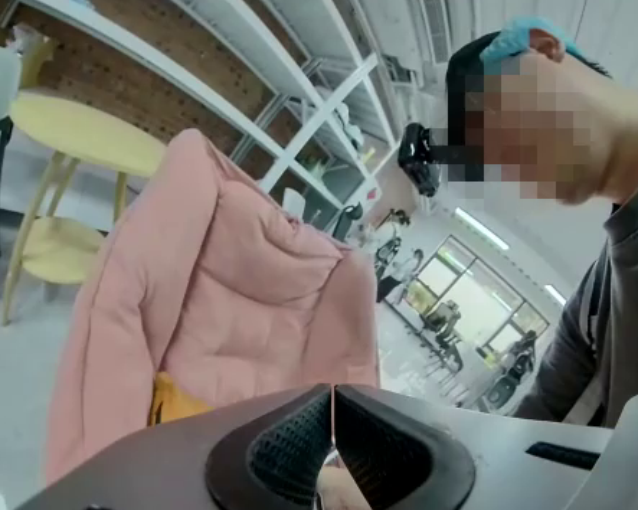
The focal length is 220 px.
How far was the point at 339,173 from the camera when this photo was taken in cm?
245.0

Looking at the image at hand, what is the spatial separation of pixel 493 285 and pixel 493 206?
252.6 centimetres

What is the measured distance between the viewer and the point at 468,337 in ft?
15.128

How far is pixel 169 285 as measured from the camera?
1.026 feet

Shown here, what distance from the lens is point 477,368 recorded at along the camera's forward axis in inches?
100.05

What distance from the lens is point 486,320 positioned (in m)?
4.517

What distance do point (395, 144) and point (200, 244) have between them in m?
2.330

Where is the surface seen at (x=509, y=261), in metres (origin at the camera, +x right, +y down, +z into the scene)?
(4.723, 0.052, 4.379)

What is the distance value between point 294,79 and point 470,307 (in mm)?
5888

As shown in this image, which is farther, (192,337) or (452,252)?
(452,252)

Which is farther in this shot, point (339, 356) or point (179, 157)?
point (339, 356)

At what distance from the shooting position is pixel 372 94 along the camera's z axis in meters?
1.553

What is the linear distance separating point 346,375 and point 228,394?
0.994 ft

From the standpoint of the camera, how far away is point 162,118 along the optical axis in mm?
1272

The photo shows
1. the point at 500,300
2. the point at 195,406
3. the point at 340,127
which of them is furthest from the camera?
the point at 500,300

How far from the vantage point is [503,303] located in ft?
14.343

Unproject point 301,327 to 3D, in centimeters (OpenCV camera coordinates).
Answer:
(-4.9, 20.1, 57.9)

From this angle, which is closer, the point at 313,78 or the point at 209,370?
the point at 209,370

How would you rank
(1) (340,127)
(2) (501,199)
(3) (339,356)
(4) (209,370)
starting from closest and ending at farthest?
1. (4) (209,370)
2. (3) (339,356)
3. (1) (340,127)
4. (2) (501,199)

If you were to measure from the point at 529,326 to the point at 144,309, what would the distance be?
6.807m

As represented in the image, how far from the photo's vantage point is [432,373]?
374.4cm

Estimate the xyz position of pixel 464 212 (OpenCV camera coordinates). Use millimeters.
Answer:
(2707, -851, 3622)

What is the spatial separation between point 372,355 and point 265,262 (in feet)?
1.277
